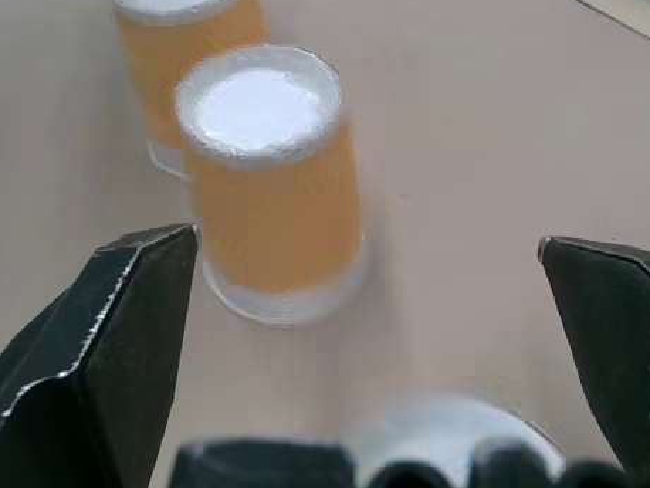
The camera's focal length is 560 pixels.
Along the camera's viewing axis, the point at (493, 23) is 35 centimetres out.
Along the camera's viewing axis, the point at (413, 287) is 24 centimetres out.
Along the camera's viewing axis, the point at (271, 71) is 19 centimetres out.
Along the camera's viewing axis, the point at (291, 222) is 20 centimetres out.
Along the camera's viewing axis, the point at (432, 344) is 23 centimetres out.
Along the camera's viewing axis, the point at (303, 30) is 35 centimetres out.
